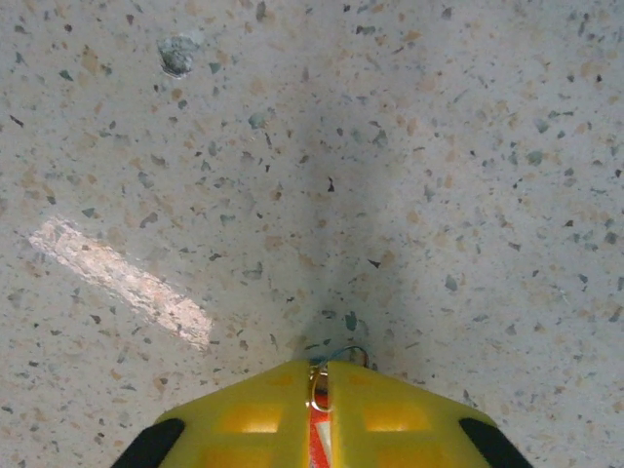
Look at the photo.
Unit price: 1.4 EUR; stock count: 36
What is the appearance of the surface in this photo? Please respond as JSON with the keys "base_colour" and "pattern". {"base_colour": "light grey", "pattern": "speckled"}
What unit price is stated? The stated unit price is 1.4 EUR.
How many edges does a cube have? Twelve edges
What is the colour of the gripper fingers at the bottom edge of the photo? The gripper fingers are yellow.
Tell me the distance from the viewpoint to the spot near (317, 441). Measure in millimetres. 101
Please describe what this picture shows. The picture shows a gripper holding a red item with a metal ring above a speckled surface that has a bright patch of light on the left.
